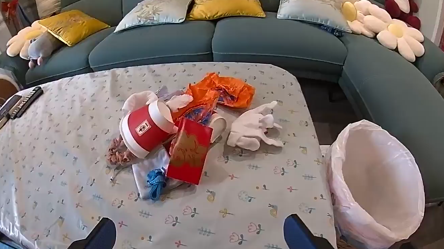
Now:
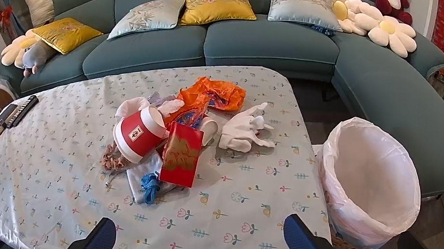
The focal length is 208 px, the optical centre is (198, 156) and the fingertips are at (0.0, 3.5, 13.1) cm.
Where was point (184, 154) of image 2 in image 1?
[192, 150]
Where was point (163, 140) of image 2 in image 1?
[171, 135]
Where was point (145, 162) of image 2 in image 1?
[151, 157]
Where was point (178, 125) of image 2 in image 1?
[186, 121]
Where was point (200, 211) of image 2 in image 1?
[206, 209]
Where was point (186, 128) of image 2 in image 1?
[195, 124]
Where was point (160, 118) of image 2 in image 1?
[169, 113]
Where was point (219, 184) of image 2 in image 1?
[226, 182]
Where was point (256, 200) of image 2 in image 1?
[263, 200]
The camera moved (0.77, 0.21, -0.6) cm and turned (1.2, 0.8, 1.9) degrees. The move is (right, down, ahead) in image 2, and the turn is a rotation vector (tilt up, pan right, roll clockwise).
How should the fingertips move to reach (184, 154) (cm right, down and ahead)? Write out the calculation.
In image 1: (192, 150)
Lens distortion: small
With the camera's turn undone = (192, 150) rotated by (-1.2, -0.8, -1.9) degrees = (189, 155)
Shift in x = 189 - 184 = 5 px, too small to triangulate
Depth ≈ 31.4 cm
Right of the camera = (x - centre x) * depth / focal length = (184 - 198) * 31.4 / 208 = -2.1 cm
Down from the camera = (y - centre y) * depth / focal length = (154 - 156) * 31.4 / 208 = -0.3 cm
Offset = (right, down, depth) - fingertips = (-2.1, -0.3, 31.4) - (0.0, 3.5, 13.1) = (-2.1, -3.8, 18.3) cm
Between the fingers? no
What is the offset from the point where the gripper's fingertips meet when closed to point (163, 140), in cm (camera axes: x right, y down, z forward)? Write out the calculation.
In image 1: (171, 135)
Lens distortion: small
With the camera's turn undone = (171, 135) rotated by (-1.2, -0.8, -1.9) degrees = (167, 140)
Shift in x = 167 - 163 = 4 px, too small to triangulate
Depth ≈ 35.1 cm
Right of the camera = (x - centre x) * depth / focal length = (163 - 198) * 35.1 / 208 = -5.9 cm
Down from the camera = (y - centre y) * depth / focal length = (140 - 156) * 35.1 / 208 = -2.7 cm
Offset = (right, down, depth) - fingertips = (-5.9, -2.7, 35.1) - (0.0, 3.5, 13.1) = (-5.9, -6.2, 22.0) cm
Between the fingers? no
